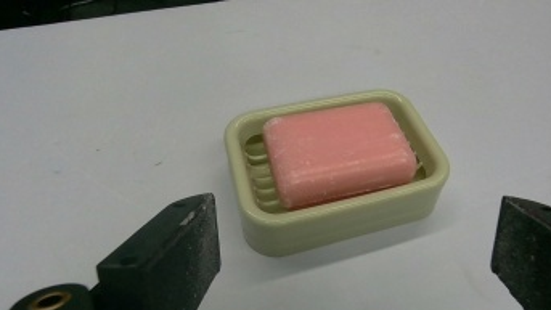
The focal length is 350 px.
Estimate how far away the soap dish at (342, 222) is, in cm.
20.3
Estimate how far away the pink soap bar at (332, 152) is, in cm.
19.2
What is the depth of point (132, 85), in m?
0.270
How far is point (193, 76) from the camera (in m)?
0.281
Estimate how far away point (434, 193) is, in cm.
20.0
